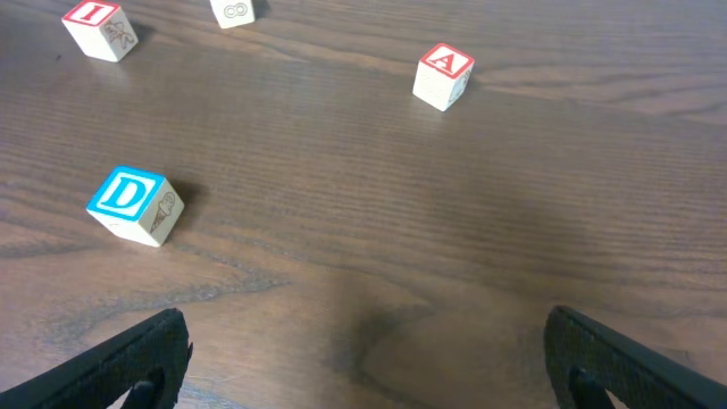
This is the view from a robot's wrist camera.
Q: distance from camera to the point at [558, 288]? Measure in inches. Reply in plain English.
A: The estimated depth of the point at [558, 288] from the camera is 8.2 inches.
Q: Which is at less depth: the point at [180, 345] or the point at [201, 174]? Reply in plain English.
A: The nearer to the camera, of the point at [180, 345] and the point at [201, 174], is the point at [180, 345].
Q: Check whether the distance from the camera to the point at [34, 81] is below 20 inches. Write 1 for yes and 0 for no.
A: 1
